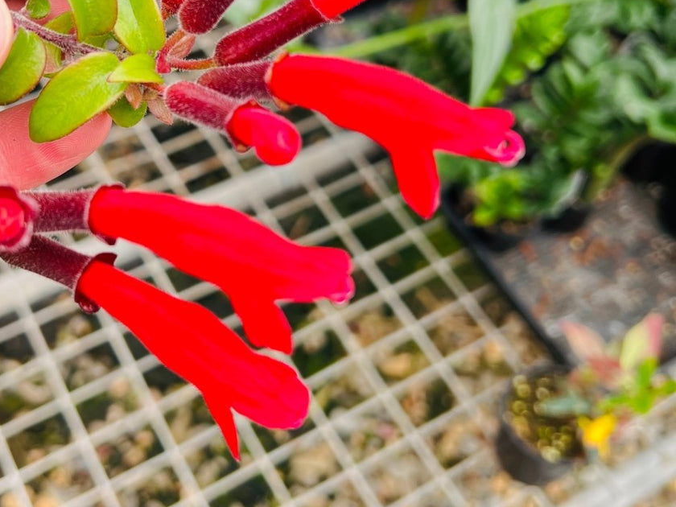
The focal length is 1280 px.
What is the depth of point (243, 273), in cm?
22.0
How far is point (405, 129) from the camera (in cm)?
22.3
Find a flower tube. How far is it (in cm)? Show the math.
Location: (228, 255)
Edges: (93, 197), (348, 299)
Size in the image = sqrt((348 - 93)**2 + (299 - 197)**2) = 275 px
Actual size ~ 4.7 cm
Distance = focal length * actual size / size in the image = 1280 * 4.7 / 275 = 21.9 cm
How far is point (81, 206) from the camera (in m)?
0.231
